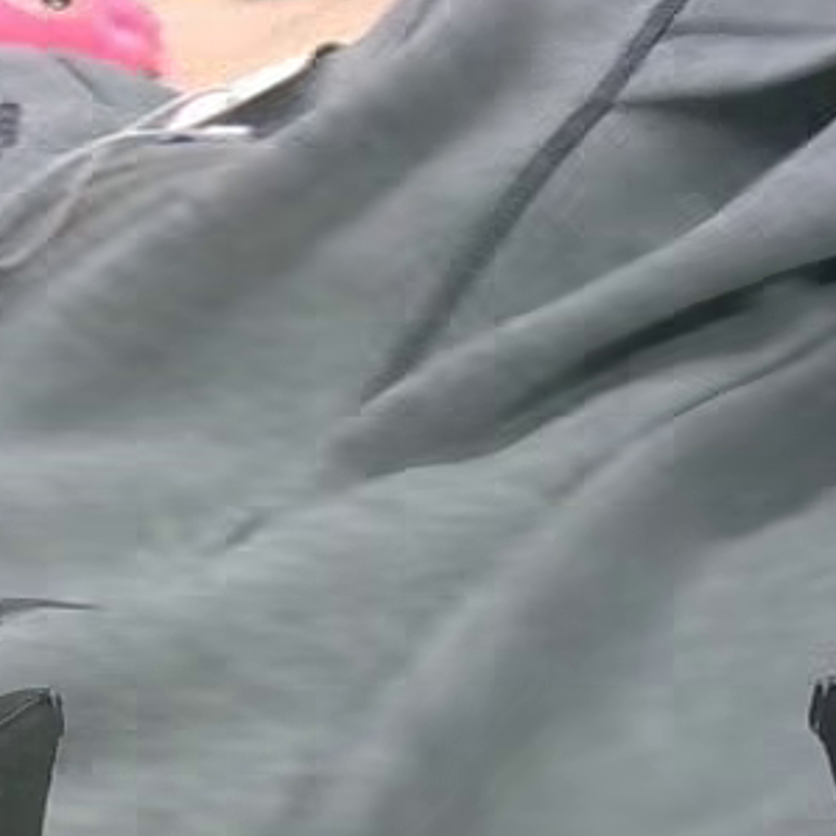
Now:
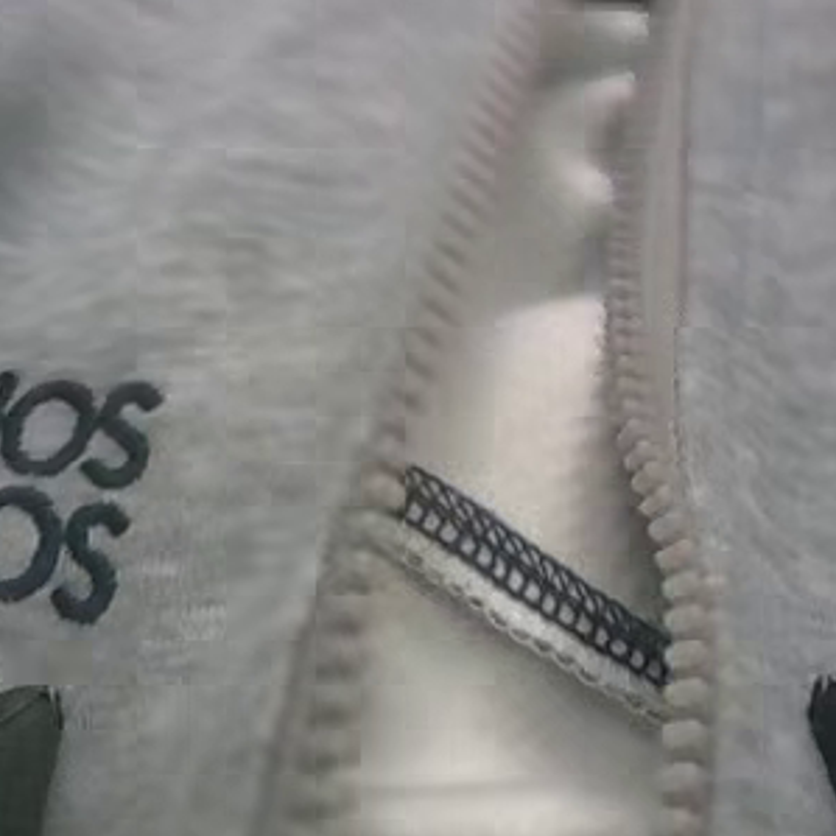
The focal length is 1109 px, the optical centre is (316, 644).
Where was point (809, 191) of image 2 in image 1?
out of view
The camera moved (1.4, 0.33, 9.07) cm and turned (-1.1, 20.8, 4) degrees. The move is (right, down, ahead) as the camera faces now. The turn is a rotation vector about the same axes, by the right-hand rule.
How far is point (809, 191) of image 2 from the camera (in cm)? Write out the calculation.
Same point in image 1: out of view, so can't triangulate
Depth by eye ≈ 13.2 cm
